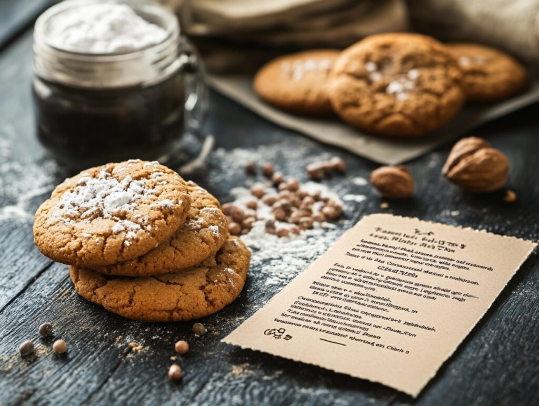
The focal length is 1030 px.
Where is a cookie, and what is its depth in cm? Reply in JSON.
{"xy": [170, 288], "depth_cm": 45.8}
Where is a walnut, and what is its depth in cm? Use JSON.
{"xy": [476, 166], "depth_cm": 54.0}
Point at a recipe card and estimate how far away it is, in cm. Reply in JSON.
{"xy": [386, 300], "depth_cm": 46.3}
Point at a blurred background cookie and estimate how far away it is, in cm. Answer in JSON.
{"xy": [396, 85], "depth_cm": 59.8}
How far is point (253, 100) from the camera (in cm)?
64.3
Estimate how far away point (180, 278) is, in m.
0.462
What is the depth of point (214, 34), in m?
0.666
